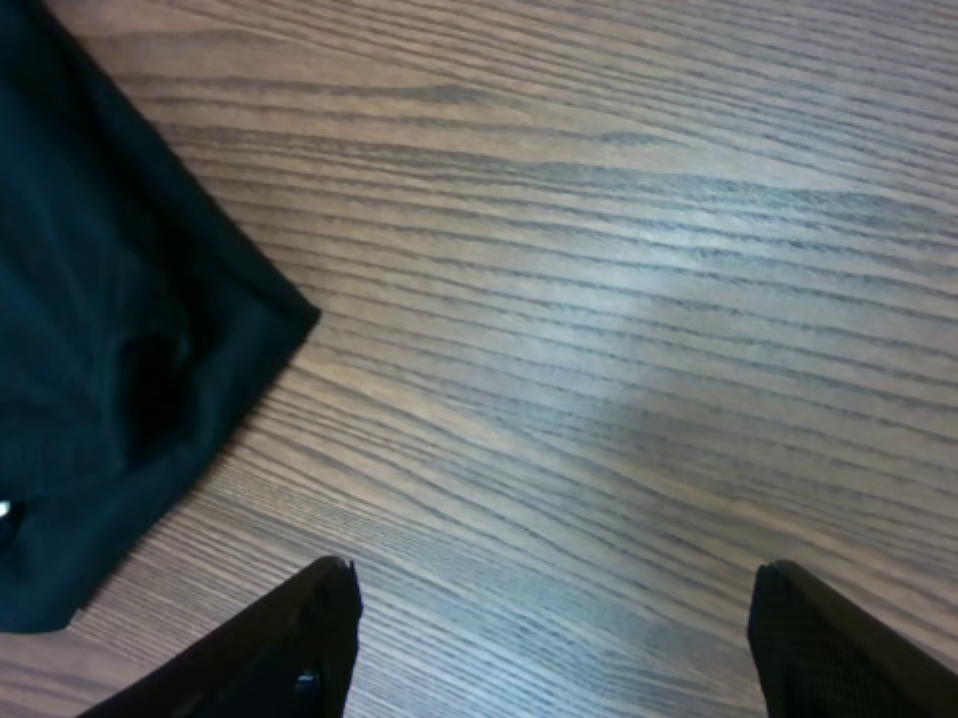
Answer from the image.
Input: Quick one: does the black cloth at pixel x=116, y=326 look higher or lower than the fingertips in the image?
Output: Higher.
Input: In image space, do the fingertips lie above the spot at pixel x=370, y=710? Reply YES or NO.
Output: YES.
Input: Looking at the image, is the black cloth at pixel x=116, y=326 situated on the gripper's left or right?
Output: Left.
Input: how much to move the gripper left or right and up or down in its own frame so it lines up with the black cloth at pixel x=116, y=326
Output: Left 0.172 m, then down 0.023 m.
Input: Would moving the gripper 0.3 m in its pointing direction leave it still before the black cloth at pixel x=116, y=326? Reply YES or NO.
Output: NO.
